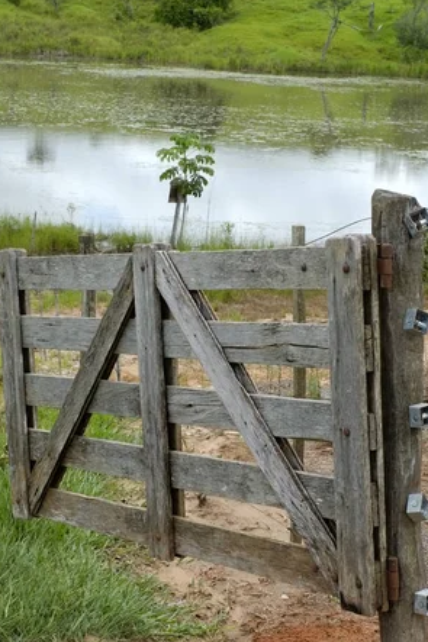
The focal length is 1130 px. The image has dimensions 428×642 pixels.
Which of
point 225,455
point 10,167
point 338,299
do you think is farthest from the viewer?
point 10,167

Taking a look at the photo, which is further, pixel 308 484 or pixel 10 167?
pixel 10 167

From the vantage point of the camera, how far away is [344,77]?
193ft

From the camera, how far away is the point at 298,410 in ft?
12.9

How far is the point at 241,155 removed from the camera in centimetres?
2775

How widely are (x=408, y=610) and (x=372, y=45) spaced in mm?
69249

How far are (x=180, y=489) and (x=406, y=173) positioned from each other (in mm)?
23625

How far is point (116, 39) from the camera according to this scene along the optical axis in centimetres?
6496

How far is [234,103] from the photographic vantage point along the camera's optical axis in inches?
1559

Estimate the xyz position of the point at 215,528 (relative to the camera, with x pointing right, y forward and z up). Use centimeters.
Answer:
(1, 430, -79)

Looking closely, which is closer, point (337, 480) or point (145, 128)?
point (337, 480)

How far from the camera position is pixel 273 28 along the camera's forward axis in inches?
2776

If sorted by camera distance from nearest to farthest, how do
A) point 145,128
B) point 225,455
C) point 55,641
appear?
point 55,641 → point 225,455 → point 145,128

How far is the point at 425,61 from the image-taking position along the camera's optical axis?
217 ft

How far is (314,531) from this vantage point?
12.8 feet

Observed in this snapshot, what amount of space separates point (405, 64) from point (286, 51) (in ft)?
22.3

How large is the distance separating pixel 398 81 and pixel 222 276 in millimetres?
55607

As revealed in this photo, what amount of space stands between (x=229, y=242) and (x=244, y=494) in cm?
1231

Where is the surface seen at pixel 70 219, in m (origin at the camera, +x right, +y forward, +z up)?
(-2.42, 19.08, 1.71)

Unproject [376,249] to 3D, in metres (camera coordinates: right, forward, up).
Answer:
(0.54, 3.75, 0.23)

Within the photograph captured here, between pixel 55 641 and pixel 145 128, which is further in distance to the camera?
pixel 145 128

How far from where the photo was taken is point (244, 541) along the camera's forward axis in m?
4.21

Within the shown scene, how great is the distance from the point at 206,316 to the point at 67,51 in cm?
5846
